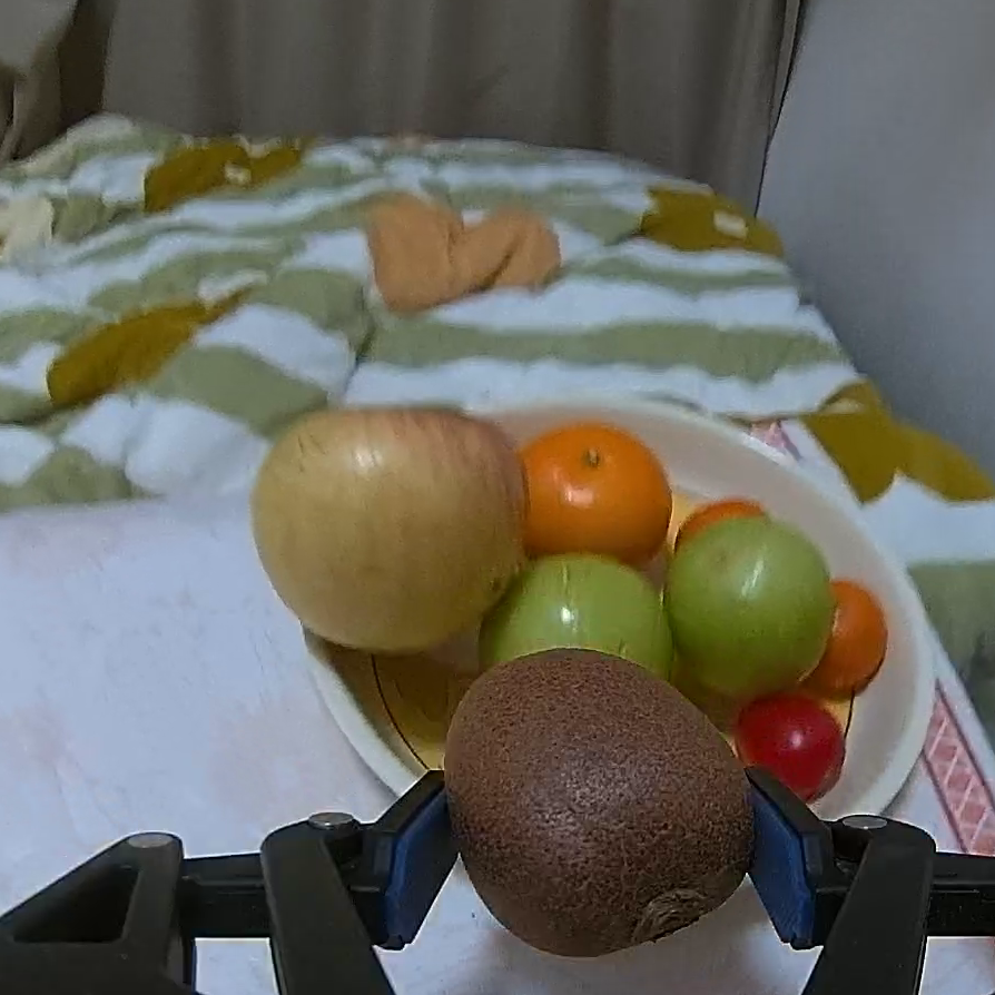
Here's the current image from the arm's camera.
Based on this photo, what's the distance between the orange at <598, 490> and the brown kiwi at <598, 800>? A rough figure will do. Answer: about 16 centimetres
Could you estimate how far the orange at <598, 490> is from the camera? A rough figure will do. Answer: about 27 centimetres
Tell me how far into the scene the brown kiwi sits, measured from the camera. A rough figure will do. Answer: about 12 centimetres
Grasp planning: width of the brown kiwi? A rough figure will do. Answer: about 5 centimetres
